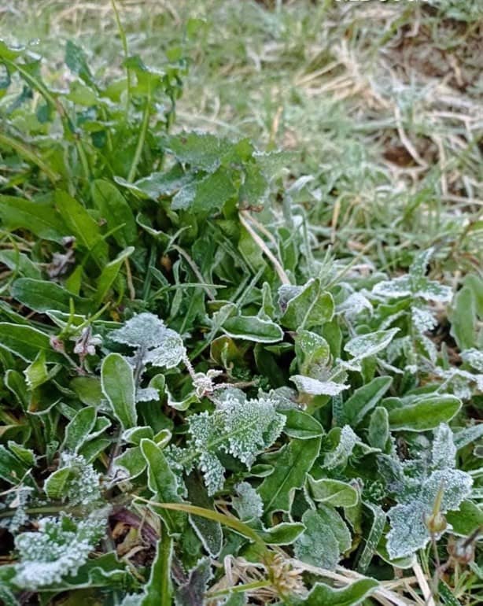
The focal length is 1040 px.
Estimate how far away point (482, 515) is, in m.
0.515
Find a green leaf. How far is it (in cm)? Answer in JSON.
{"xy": [163, 485], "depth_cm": 48.6}
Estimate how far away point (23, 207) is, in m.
0.584
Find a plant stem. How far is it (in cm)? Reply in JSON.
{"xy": [140, 139], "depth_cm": 61.2}
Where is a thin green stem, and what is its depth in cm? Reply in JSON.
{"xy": [208, 515], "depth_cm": 46.6}
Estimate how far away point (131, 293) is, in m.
0.582
